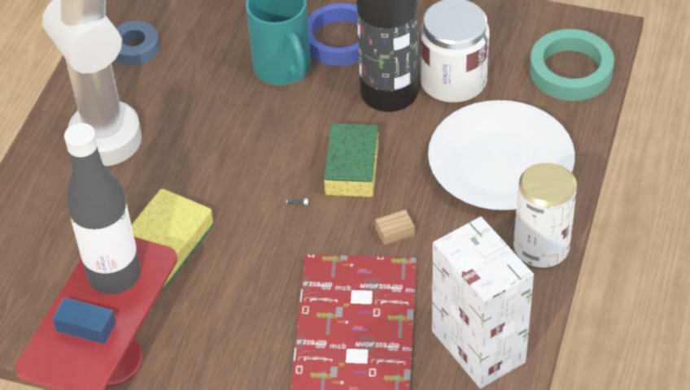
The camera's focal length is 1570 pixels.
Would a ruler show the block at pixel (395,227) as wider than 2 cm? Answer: yes
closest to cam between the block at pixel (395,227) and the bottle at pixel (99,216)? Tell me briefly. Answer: The bottle is closer to the camera.
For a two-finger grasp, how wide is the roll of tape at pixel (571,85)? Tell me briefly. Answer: Around 11 cm, I'd say.
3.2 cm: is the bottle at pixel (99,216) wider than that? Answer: yes
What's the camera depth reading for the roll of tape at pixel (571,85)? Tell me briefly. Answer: The camera is 202 cm from the roll of tape at pixel (571,85).
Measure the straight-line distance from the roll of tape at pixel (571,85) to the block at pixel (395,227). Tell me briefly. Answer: I'd say 32 cm.
